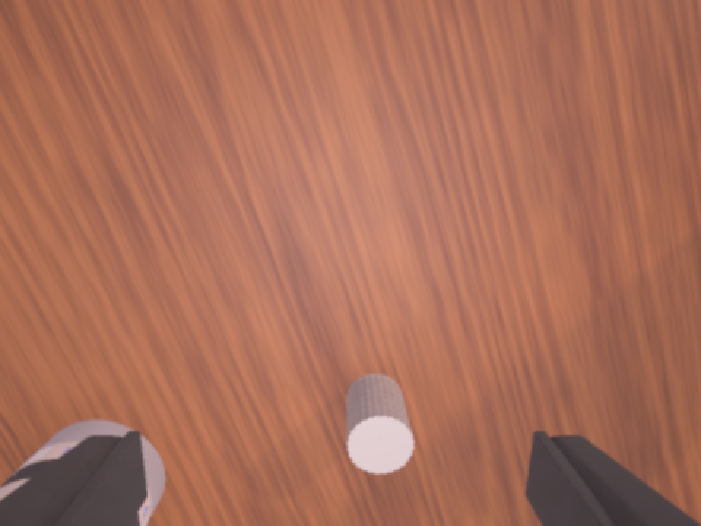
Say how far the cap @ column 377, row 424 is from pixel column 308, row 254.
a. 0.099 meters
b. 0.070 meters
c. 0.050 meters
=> b.
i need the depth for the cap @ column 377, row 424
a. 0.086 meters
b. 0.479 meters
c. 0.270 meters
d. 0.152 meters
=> d.
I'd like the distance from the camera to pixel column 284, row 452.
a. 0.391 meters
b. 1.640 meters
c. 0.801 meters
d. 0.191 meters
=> d.
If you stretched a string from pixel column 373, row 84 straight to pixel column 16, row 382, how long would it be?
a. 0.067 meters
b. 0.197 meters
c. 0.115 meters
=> b.
